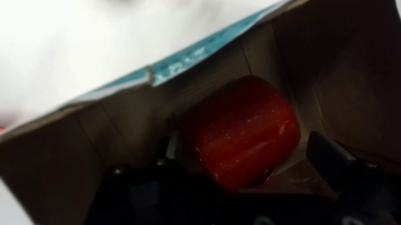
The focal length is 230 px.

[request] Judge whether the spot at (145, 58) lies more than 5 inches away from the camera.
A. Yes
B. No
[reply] A
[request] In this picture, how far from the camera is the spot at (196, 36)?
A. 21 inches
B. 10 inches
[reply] B
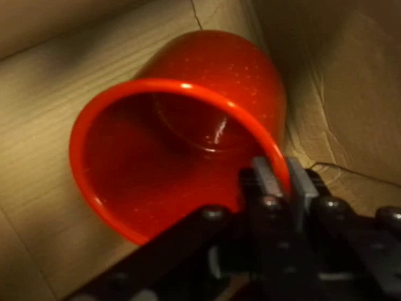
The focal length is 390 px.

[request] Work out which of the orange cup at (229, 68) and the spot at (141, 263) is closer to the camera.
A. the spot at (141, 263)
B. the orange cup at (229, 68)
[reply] A
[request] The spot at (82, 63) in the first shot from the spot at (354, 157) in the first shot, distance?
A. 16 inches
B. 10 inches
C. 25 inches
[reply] B
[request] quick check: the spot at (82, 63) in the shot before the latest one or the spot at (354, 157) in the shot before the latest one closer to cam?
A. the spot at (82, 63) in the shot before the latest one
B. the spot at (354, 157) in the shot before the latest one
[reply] B
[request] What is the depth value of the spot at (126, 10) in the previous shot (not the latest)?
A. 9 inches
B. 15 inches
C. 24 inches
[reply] A
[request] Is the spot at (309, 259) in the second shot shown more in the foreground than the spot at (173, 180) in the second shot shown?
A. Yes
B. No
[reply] A
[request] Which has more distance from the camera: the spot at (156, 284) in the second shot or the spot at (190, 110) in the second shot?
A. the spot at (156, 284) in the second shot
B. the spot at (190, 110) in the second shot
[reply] B
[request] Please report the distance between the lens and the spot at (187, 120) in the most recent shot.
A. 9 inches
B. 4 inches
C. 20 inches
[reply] A
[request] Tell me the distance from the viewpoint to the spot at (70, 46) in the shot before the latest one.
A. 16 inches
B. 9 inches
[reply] B
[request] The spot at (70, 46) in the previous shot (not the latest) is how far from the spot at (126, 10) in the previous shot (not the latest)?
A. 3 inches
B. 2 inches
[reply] A
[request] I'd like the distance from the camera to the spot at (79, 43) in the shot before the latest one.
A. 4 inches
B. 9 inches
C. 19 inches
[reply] B
